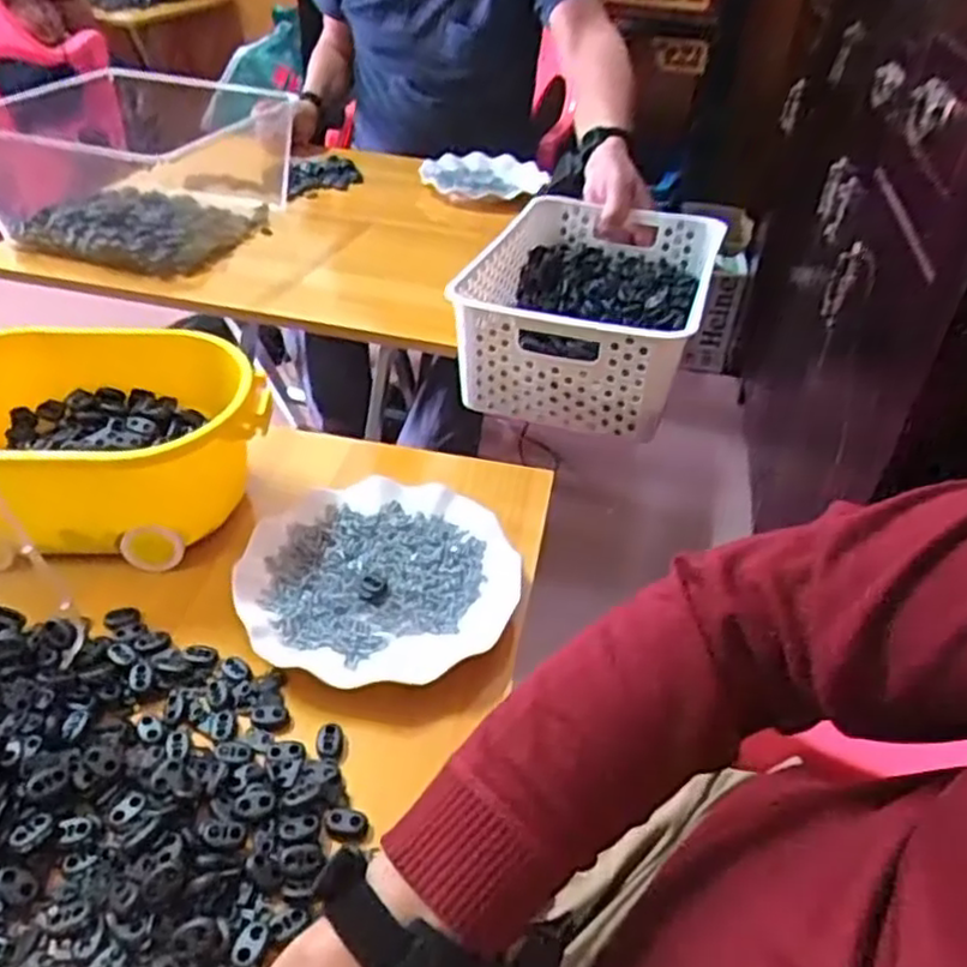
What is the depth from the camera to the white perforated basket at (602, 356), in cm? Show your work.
Opposite edges: (443, 294), (707, 294)
Real size across the view ≈ 25.3 cm
Size in the image = 707 - 443 = 264 px
Focal length ≈ 810 px
Depth = focal length · real size / size in the image = 810 · 25.3 / 264 = 77.6 cm
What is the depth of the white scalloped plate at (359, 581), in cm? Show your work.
Opposite edges: (231, 581), (523, 581)
Real size across the view ≈ 19.7 cm
Size in the image = 523 - 231 = 292 px
Depth = focal length · real size / size in the image = 810 · 19.7 / 292 = 54.6 cm
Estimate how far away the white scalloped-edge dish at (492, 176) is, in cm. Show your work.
Opposite edges: (420, 176), (549, 176)
Real size across the view ≈ 19.8 cm
Size in the image = 549 - 420 = 129 px
Depth = focal length · real size / size in the image = 810 · 19.8 / 129 = 124.3 cm
